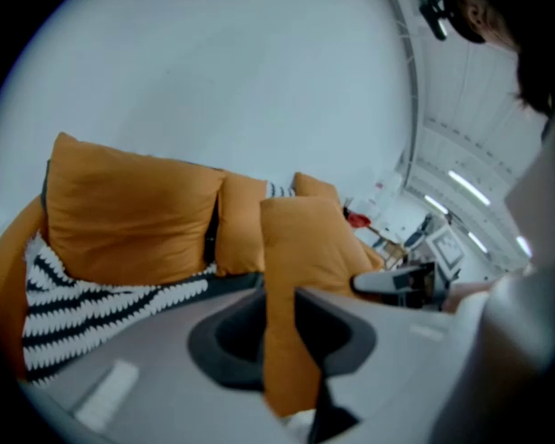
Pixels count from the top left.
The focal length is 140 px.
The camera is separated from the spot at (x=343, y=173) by 40.2 inches.
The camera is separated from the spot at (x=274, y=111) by 18.6 inches.
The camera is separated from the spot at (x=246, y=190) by 18.0 inches.
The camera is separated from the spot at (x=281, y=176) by 27.9 inches.
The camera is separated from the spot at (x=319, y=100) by 21.0 inches.
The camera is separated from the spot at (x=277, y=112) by 18.9 inches.
